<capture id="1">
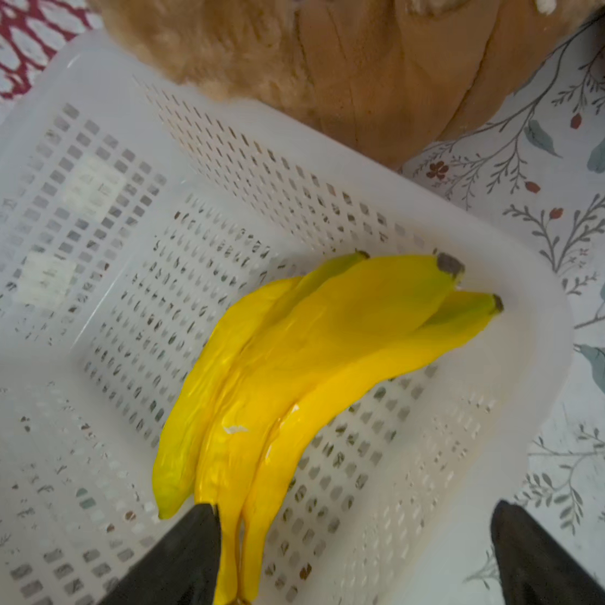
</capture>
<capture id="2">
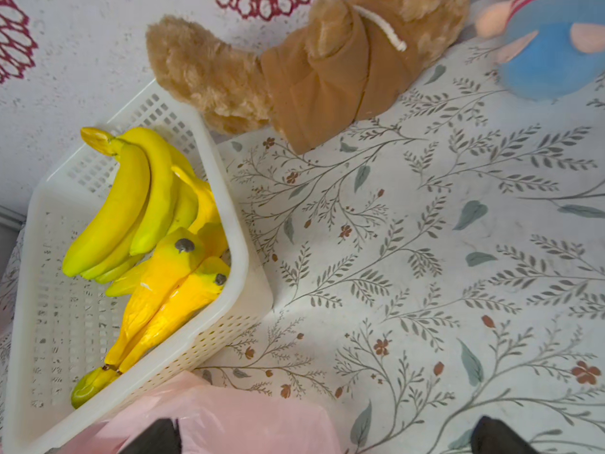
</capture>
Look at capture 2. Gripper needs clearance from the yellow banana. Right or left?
Right.
